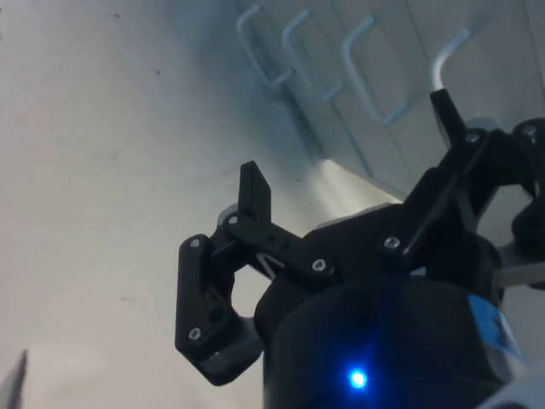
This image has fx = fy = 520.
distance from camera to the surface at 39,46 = 42.7 cm.
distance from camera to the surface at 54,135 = 45.7 cm.
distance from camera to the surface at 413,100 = 33.2 cm.
